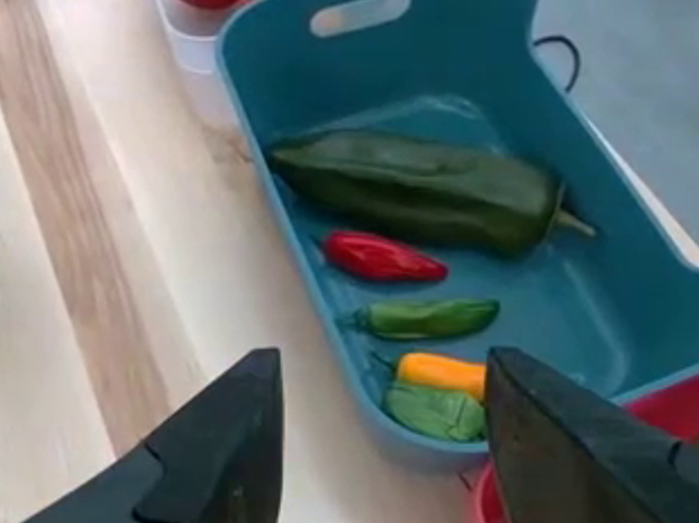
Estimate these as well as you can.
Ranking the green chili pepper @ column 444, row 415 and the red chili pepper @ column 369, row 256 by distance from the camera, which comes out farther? red chili pepper
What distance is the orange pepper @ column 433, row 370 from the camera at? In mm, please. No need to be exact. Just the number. 283
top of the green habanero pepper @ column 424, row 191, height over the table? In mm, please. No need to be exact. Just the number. 35
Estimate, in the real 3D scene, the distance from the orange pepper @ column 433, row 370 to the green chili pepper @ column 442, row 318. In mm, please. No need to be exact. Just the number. 31
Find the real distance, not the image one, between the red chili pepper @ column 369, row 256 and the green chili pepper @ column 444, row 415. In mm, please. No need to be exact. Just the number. 81
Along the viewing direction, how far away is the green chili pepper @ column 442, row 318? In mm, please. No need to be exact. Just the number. 307
